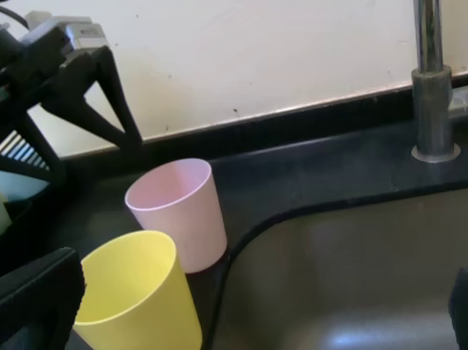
Query: What is the depth gap between the gripper fingertips and the pink cup at (179, 212), along the approach direction only? (in inches) Use a full sentence.
Result: Only counting the approach direction, the pink cup at (179, 212) is forward of the fingertip plane by 6.6 inches.
Query: For alignment with the pink cup at (179, 212), is a rightward move of the end effector required?
Result: no
